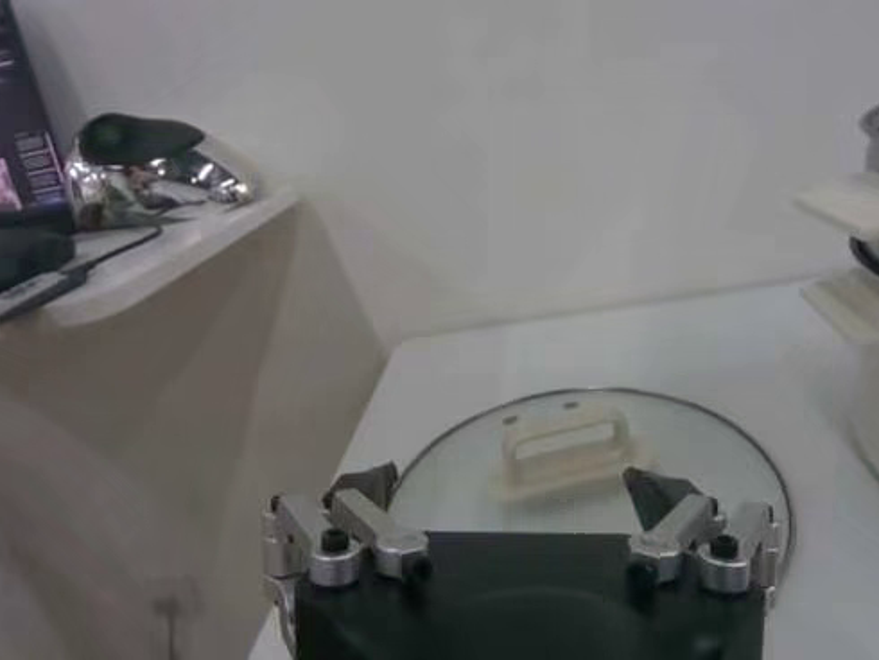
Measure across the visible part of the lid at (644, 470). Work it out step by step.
True span: about 27.2 cm
Endpoints: (428, 449), (783, 485)
Span in pixels = sqrt((783 - 428)^2 + (485 - 449)^2) = 357 px
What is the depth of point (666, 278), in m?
0.68
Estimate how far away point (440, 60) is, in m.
0.59
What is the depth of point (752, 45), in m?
0.57
